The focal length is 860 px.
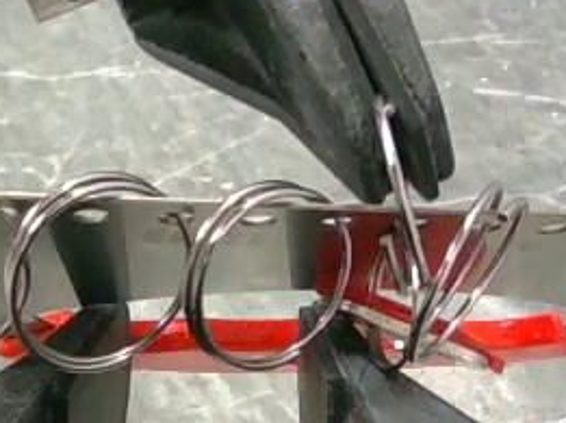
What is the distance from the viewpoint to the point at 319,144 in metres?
0.12

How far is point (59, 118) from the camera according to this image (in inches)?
20.67

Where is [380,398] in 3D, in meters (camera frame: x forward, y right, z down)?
(0.096, 0.011, 0.021)

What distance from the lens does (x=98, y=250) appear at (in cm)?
12.3

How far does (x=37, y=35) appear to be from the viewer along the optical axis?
1.900 feet

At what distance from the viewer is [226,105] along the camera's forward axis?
515mm

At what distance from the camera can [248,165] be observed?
0.48m

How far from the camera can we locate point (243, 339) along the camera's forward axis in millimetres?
138

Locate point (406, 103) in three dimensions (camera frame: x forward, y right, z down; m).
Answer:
(0.106, 0.015, -0.013)

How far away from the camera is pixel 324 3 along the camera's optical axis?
0.346ft

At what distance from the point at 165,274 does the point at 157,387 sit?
0.29 m

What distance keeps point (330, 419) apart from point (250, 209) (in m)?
0.03

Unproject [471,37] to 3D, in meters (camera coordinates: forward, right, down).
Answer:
(0.523, 0.114, -0.105)

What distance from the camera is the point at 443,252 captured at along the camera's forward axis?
0.408ft
